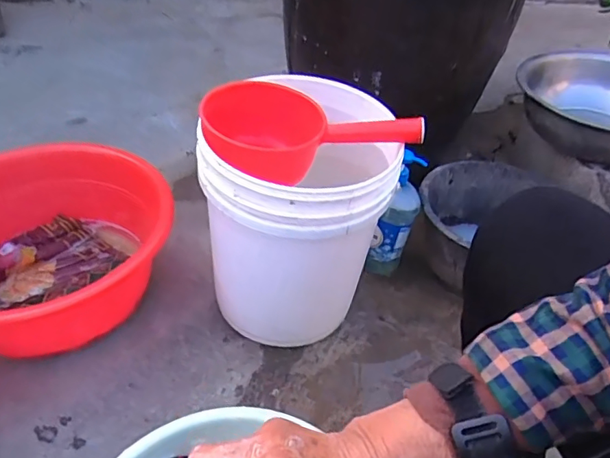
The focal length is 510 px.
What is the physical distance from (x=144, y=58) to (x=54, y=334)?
3.746ft

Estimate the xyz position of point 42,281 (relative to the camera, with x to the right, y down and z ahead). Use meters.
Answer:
(-0.470, 0.094, 0.907)

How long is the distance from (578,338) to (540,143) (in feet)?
2.705

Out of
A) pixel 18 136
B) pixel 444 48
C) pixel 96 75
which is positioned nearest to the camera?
pixel 444 48

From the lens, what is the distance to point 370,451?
0.339 meters

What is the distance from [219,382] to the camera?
0.833m

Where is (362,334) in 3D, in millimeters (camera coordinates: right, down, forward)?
(105, 191, 934)

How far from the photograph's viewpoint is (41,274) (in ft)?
3.021

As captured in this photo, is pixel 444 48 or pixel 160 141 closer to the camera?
pixel 444 48

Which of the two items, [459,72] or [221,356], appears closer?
[221,356]

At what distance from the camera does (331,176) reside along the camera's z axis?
36.48 inches

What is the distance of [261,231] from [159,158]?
2.408 ft

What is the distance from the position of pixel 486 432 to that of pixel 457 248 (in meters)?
0.594

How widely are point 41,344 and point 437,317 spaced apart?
2.216 feet

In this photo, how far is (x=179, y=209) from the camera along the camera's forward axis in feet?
3.683

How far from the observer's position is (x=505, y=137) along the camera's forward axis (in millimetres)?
1476

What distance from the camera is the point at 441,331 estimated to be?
3.082ft

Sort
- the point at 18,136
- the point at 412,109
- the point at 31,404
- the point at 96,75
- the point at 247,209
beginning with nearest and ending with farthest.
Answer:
1. the point at 247,209
2. the point at 31,404
3. the point at 412,109
4. the point at 18,136
5. the point at 96,75

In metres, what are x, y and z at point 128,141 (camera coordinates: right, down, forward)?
(-0.472, -0.235, 1.362)

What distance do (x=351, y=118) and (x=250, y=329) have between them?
399mm

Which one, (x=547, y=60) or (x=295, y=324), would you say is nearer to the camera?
(x=295, y=324)

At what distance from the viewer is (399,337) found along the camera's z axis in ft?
3.067

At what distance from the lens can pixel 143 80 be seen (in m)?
1.523
